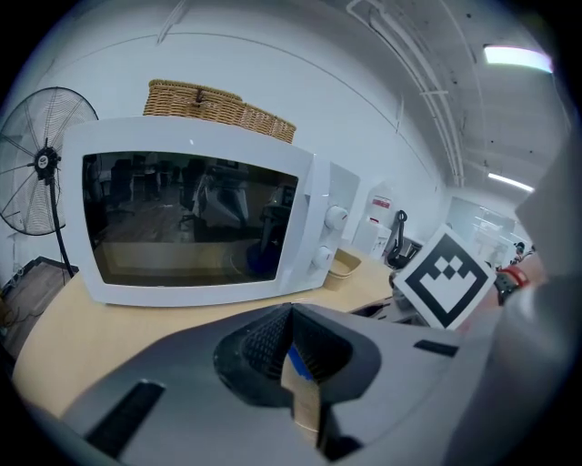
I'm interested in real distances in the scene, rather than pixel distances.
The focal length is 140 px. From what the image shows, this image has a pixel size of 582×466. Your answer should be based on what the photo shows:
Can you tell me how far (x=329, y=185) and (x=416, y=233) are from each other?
3.637m

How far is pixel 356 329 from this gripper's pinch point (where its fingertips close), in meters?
0.054

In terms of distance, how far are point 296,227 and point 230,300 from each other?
0.156 m

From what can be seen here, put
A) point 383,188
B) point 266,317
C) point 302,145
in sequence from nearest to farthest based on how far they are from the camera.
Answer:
point 266,317 → point 302,145 → point 383,188

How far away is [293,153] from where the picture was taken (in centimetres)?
15.5

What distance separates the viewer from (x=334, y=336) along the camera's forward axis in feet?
0.204

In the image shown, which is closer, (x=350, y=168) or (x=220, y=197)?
(x=220, y=197)

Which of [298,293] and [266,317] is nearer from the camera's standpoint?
[266,317]

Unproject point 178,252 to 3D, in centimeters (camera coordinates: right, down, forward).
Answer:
(-13.8, 2.1, 14.1)

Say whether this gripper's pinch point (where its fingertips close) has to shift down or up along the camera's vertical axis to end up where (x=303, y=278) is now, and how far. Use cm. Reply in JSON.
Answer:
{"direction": "down", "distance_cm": 2.8}

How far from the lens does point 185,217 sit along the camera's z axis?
0.132 metres

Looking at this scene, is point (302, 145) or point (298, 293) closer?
point (298, 293)

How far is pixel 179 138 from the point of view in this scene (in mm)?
96

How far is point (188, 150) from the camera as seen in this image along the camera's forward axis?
0.106 m

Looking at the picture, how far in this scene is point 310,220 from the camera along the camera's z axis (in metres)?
0.182

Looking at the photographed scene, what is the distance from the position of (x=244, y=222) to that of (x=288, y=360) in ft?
0.637

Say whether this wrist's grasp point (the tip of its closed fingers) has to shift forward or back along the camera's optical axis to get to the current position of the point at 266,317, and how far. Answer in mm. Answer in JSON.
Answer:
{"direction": "back", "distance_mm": 29}

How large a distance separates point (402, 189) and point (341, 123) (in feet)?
4.817

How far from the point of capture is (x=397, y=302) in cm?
10.0

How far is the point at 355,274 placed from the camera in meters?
0.419

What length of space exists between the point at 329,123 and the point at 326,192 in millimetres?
1285

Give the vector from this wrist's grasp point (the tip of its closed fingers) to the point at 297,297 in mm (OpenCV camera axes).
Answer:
(6, 76, 162)

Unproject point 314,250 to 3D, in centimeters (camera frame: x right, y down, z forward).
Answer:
(3.5, 2.4, 20.7)

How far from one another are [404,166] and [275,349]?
2536 mm

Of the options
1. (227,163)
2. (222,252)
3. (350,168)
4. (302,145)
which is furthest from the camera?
(350,168)

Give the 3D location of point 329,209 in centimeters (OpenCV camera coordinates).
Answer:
(6.2, -4.1, 21.3)

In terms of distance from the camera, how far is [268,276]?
0.217m
